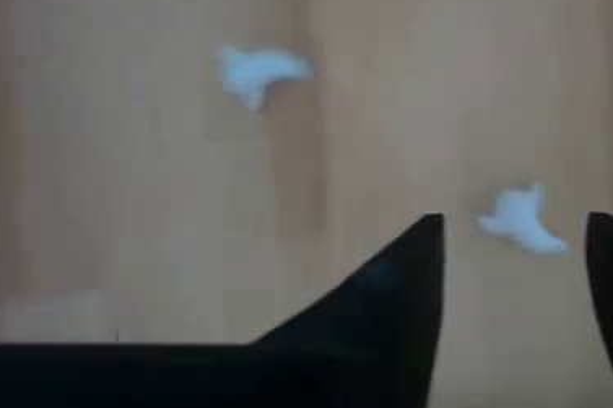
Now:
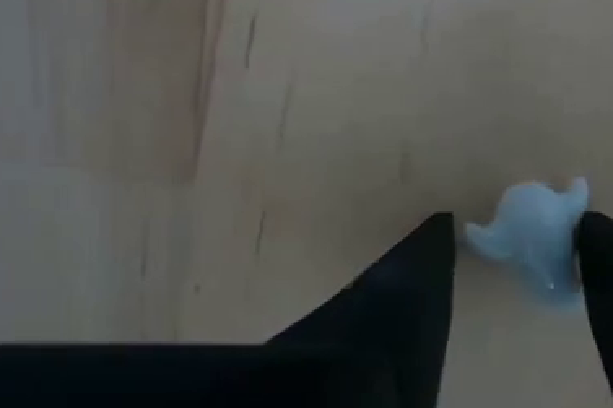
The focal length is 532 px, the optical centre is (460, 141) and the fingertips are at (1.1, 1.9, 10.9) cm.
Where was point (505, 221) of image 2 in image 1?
[502, 213]
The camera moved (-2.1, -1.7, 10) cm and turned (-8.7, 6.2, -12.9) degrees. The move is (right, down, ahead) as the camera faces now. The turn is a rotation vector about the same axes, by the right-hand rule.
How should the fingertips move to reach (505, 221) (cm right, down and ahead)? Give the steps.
Match in image 1: (502, 213)
Lens distortion: small
With the camera's turn undone = (502, 213) rotated by (8.7, -6.2, 12.9) degrees = (437, 133)
Disparity in y = 133 - 221 = -88 px
Pixels from centre = 133 - 141 = -8 px
Depth = (focal length · move down - pixels from centre · move ahead) / disparity = (532 · (-1.7) - (-8) · 10) / (-88) = (-904.4 - (-80)) / (-88) = -824.4 / (-88) = 9.4 cm
Right of the camera = (x - centre x) · depth / focal length = (505 - 460) · 9.4 / 532 = 0.8 cm
Down from the camera = (y - centre y) · depth / focal length = (221 - 141) · 9.4 / 532 = 1.4 cm
Offset = (right, down, depth) - fingertips = (0.8, 1.4, 9.4) - (1.1, 1.9, 10.9) = (-0.3, -0.5, -1.5) cm
Would closing now pinch that exact spot? yes
